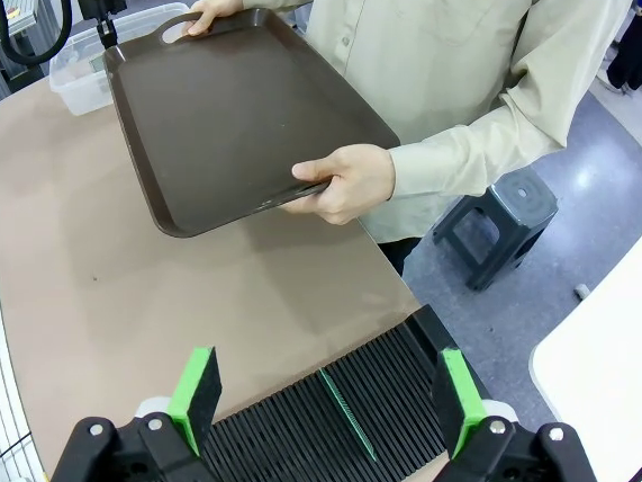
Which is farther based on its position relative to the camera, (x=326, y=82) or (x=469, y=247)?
(x=469, y=247)

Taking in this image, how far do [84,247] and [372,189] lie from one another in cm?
46.8

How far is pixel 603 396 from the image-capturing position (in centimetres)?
51.4

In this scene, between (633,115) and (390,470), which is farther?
(633,115)

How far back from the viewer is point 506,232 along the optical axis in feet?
4.374

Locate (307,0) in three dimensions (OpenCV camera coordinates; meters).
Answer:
(-0.024, -0.434, 0.639)

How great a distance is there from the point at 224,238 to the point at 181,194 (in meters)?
0.197

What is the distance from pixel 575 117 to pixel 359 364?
2565 mm

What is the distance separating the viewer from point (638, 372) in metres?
0.534

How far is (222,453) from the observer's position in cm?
43.7

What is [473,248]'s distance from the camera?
1657 millimetres

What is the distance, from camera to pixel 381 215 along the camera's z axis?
68.4 cm

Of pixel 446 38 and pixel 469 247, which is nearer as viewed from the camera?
pixel 446 38

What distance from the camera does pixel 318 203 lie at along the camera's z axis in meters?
0.406

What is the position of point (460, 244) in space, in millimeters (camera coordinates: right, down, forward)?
(579, 16, 1608)

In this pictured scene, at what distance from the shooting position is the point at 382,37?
472 millimetres

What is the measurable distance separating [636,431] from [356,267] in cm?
57.9

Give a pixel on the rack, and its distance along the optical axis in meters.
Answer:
(332, 417), 0.472 meters
